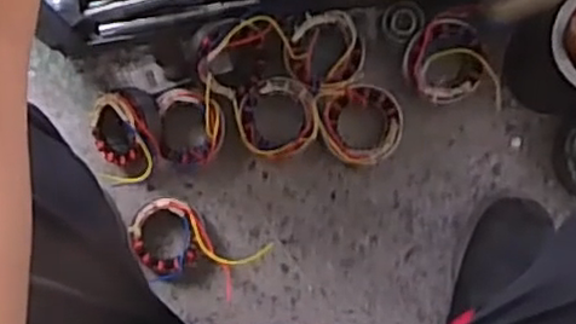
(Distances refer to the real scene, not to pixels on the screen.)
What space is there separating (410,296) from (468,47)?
0.29 m

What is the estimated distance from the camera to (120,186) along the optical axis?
903mm

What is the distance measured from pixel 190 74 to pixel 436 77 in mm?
281

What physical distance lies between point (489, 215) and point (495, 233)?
0.098ft

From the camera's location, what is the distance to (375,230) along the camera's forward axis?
92.9 centimetres

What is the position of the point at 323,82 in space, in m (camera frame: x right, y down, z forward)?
(0.037, -0.086, 0.883)

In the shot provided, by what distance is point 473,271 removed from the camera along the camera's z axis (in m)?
0.89

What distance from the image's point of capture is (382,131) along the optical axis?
90.8 cm

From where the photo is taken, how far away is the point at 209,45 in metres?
0.84

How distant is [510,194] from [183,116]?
385 mm

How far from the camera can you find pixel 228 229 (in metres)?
0.92

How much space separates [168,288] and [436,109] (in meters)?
0.37

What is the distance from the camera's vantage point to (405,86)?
3.063ft

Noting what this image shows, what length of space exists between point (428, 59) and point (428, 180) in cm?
13.8

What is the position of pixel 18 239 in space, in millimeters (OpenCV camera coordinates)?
(-84, 24, 235)

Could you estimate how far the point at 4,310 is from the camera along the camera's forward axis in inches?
8.83

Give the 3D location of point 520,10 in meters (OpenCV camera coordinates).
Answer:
(0.248, -0.161, 0.901)

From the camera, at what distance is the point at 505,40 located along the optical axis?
928 mm
